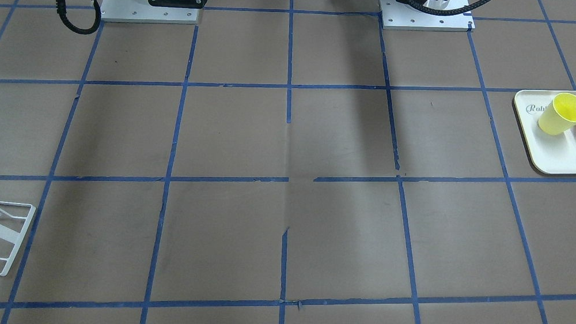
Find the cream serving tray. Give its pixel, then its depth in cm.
(562, 153), 90.7 cm
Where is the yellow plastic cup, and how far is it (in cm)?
(565, 110), 92.0 cm
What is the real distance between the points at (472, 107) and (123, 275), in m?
0.824
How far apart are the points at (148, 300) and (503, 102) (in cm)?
87.7
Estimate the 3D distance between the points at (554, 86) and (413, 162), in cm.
43.3
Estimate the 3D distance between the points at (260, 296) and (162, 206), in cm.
26.6
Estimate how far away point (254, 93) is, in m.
0.955
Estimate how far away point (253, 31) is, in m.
1.045
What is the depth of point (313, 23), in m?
1.077
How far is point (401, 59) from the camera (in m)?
1.029
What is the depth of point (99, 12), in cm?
105.1
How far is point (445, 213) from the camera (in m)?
0.831
